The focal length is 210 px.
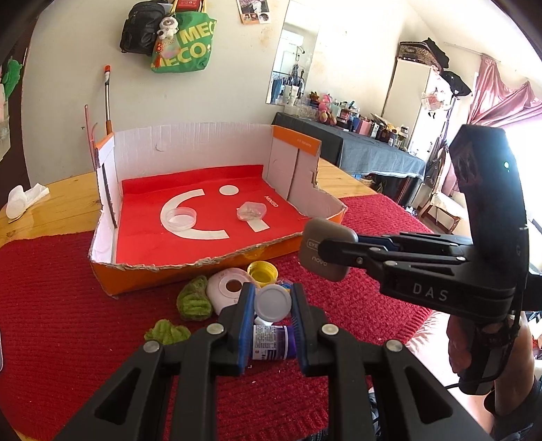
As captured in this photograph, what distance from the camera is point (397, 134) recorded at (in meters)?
1.454

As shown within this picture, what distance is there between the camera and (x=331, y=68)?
1.344 m

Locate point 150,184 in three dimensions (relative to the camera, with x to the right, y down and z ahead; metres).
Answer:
(-0.195, -0.060, 0.303)

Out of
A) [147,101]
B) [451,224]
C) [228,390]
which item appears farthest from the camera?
[451,224]

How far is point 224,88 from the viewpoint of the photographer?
1155mm

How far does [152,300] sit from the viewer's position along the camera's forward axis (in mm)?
163

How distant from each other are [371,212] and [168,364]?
418mm

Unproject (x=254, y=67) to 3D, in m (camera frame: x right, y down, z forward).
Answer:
(-0.107, -1.011, 1.146)

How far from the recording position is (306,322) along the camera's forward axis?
0.082 m

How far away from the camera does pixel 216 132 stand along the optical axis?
326mm

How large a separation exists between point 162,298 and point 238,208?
0.154 m

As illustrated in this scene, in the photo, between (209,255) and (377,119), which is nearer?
(209,255)

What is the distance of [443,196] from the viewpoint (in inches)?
73.86

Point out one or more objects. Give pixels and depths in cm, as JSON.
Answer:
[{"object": "pink round case", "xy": [226, 289], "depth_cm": 16.5}, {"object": "yellow cap", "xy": [262, 272], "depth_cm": 21.3}, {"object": "small white round lid", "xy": [273, 301], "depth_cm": 11.0}, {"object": "purple bottle", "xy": [271, 341], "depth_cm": 13.3}, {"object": "grey case", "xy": [316, 268], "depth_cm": 18.0}]

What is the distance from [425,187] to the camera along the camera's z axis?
6.659ft

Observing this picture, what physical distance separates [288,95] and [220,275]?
153.8cm

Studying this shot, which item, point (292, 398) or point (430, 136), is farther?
point (430, 136)

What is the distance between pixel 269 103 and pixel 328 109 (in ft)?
1.404
